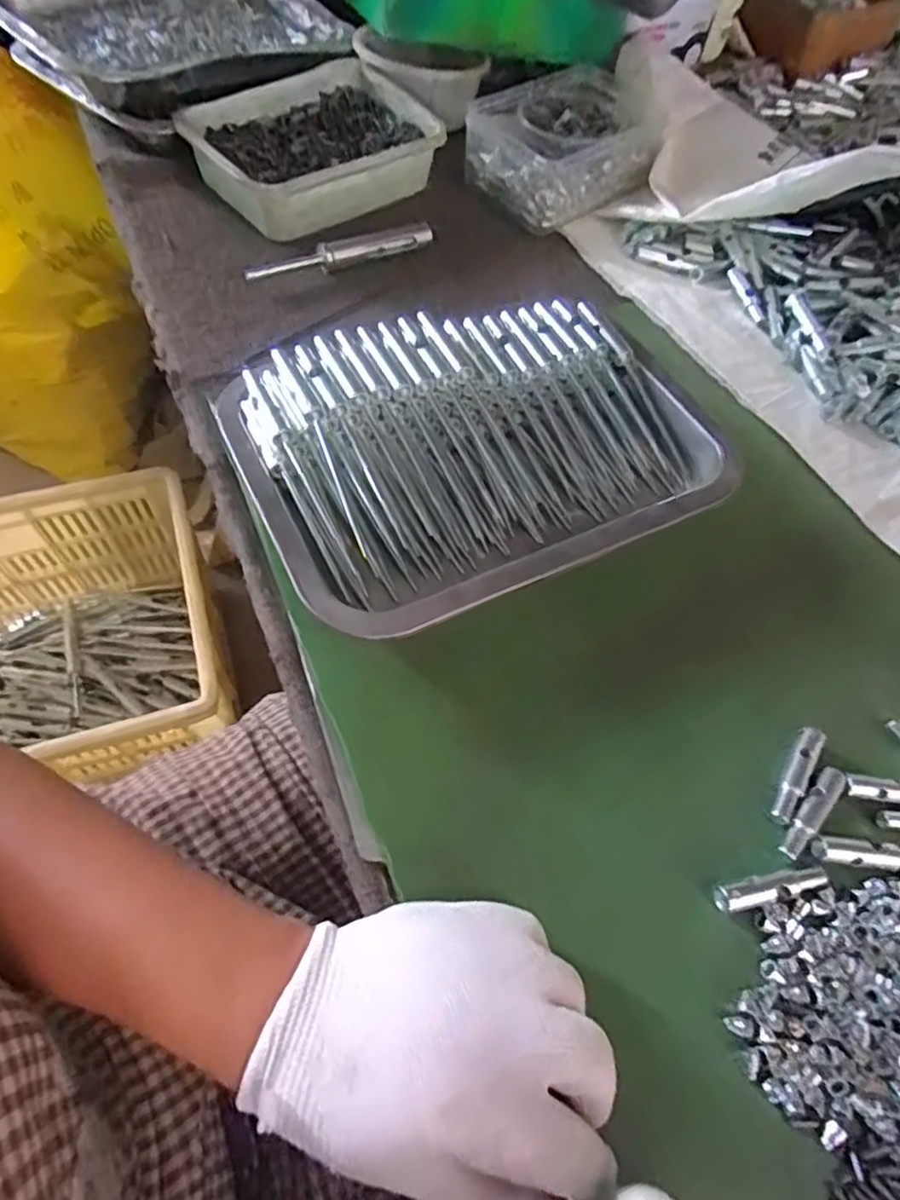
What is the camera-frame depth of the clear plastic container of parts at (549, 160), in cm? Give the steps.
Edge pixels: (466, 180), (625, 98)
True span across the line of sight ≈ 14.9 cm
Span in pixels = √((625 − 466)² + (180 − 98)²) = 179 px
Focal length ≈ 650 px
Distance = focal length × true span / span in pixels = 650 × 14.9 / 179 = 54.1 cm
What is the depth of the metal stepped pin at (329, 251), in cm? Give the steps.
Edge pixels: (243, 274), (435, 235)
True span across the line of sight ≈ 13.9 cm
Span in pixels = √((435 − 243)² + (274 − 235)²) = 196 px
Distance = focal length × true span / span in pixels = 650 × 13.9 / 196 = 46.1 cm
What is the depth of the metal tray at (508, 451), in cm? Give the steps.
Edge pixels: (278, 557), (682, 390)
True span across the line of sight ≈ 24.4 cm
Span in pixels = √((682 − 278)² + (557 − 390)²) = 437 px
Distance = focal length × true span / span in pixels = 650 × 24.4 / 437 = 36.3 cm
